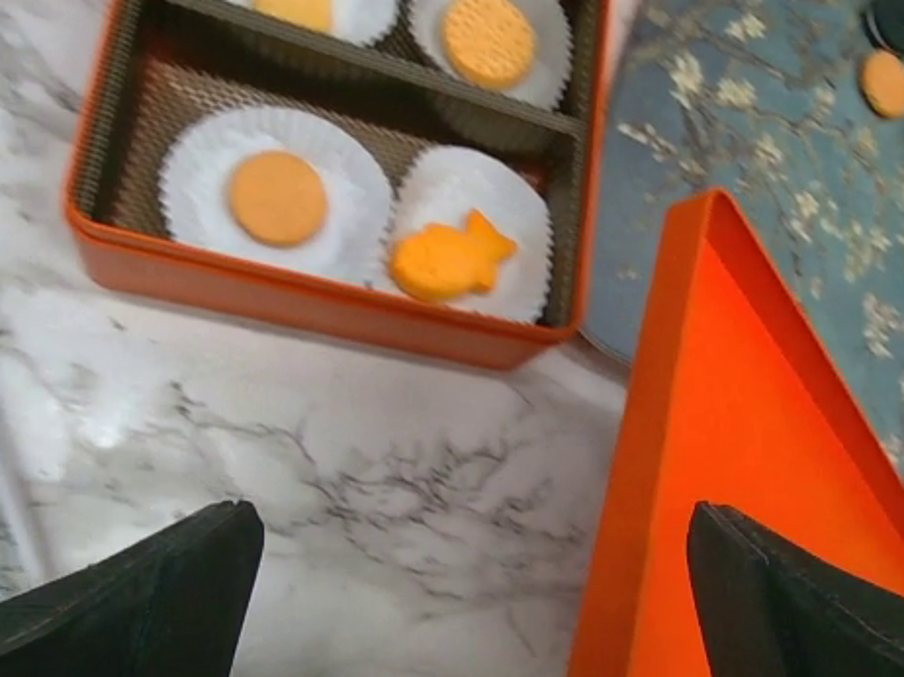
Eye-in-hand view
Laying a cloth over one half of the frame, right or left, which half leaves the orange cookie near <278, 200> covered?
Answer:
left
Is it false that the orange box near <182, 51> sits right of the photo's centre?
Answer:
yes
If the wrist camera were remounted upside down, on which side of the orange cookie would the gripper show up in its photos, right or left?
Answer:
left
Within the frame, could more equal-width items be lined up side by side to the right of the orange box near <182, 51> than to its left?
Answer:
yes
